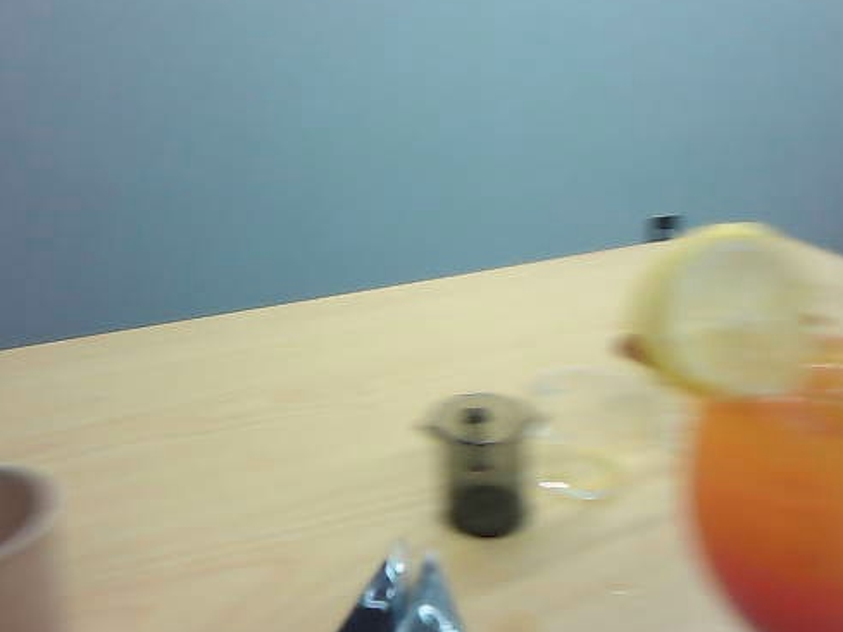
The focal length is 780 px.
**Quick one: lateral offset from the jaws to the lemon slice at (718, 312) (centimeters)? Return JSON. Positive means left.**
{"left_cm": -7.0}

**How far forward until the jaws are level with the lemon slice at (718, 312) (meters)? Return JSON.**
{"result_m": 0.111}

